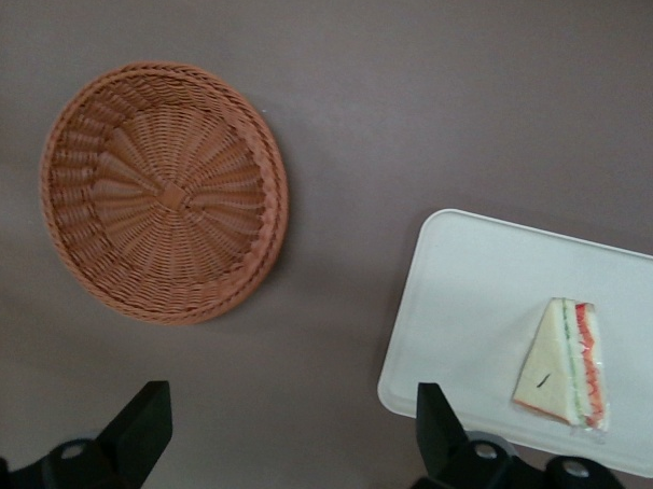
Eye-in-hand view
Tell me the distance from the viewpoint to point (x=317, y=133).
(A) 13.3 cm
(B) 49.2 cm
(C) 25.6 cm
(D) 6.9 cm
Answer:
(B)
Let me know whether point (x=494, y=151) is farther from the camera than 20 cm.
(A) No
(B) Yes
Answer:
(B)
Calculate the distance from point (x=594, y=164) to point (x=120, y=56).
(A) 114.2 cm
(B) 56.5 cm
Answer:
(B)
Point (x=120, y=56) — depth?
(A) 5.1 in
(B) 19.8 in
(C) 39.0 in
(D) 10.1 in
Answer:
(B)
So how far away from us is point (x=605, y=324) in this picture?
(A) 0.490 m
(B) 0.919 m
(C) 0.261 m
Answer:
(A)
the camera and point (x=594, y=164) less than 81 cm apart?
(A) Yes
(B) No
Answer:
(A)
